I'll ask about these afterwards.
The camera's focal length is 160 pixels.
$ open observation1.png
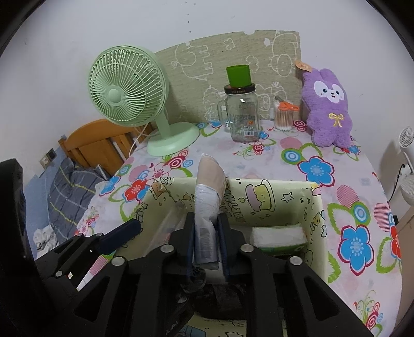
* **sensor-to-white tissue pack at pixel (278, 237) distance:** 0.127 m
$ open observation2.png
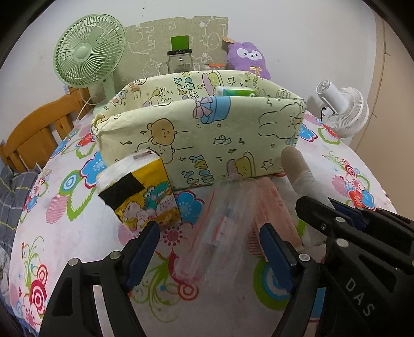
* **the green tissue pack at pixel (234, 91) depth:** 0.181 m
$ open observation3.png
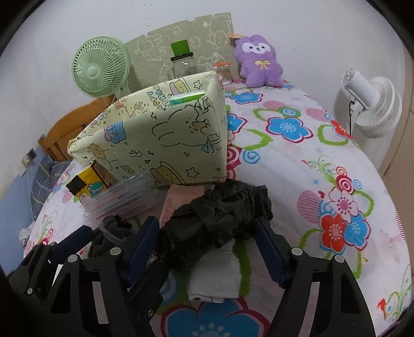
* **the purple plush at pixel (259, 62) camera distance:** 0.358 m
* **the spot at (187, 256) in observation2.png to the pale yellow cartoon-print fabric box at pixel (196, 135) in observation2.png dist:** 0.101 m
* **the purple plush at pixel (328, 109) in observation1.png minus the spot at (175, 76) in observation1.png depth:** -0.172 m
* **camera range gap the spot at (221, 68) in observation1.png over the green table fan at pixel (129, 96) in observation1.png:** 0.107 m
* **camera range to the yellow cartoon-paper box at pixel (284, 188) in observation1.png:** 0.150 m
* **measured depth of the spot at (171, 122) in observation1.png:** 0.567 m
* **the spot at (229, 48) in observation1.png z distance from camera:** 0.333 m
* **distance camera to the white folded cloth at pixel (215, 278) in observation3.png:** 0.099 m
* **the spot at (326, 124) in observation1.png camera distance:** 0.274 m
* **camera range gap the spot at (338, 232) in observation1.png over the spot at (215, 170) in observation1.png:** 0.029 m
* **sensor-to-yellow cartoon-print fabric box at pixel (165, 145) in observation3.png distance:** 0.144 m
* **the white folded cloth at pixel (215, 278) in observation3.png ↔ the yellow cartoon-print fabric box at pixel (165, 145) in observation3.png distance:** 0.120 m
